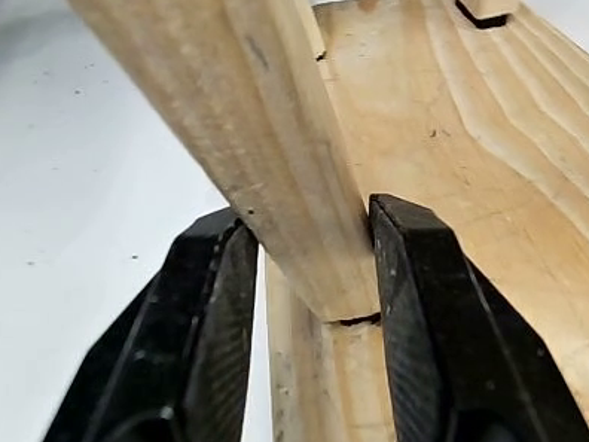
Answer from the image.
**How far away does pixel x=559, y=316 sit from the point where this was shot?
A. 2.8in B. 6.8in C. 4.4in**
C

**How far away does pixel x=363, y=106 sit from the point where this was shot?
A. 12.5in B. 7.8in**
B

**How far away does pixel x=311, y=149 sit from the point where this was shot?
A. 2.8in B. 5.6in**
A

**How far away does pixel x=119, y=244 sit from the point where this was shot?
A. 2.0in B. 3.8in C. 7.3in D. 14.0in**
C

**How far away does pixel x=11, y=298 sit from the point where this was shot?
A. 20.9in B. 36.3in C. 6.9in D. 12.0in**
C

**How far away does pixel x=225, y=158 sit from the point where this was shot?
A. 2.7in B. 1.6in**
A

